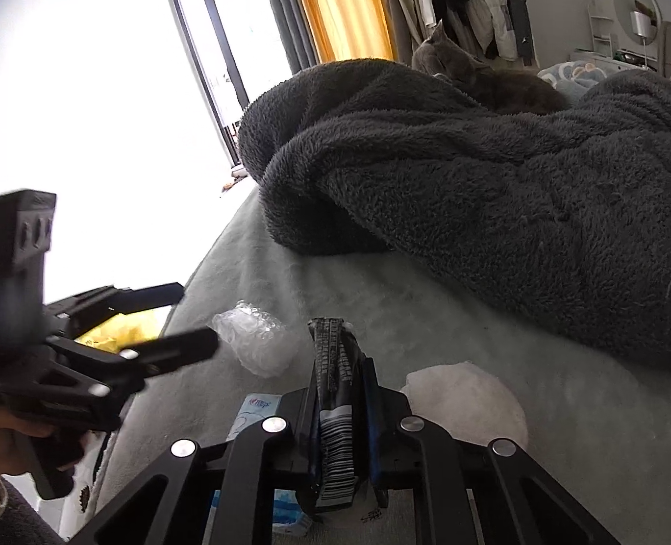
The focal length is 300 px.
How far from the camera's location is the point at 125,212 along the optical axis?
1.140 meters

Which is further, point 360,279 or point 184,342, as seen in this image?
point 360,279

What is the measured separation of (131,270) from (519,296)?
1440 millimetres

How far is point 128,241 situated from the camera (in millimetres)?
1150

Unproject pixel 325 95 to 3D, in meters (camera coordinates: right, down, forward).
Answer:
(-0.011, -0.176, 0.262)

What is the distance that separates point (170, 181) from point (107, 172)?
476mm

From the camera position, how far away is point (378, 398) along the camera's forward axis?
8.4 centimetres

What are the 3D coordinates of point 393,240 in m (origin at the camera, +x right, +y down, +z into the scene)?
(0.040, -0.022, 0.205)

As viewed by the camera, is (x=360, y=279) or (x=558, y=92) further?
(x=558, y=92)

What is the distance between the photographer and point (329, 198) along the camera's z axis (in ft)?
0.773

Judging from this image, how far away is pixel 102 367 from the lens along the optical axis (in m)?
0.094

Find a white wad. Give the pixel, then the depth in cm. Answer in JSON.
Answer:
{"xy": [461, 399], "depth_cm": 11.4}

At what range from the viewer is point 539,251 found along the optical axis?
15.0 centimetres

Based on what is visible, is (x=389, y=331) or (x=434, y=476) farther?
(x=389, y=331)

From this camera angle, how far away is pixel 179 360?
0.124 m

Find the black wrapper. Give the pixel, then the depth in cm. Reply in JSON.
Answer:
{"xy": [336, 429], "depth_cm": 8.0}

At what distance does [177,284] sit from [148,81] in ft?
5.997

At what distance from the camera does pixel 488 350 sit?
17.0cm

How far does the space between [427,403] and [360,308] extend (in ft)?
0.364

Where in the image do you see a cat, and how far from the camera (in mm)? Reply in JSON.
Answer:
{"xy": [447, 59], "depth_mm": 328}
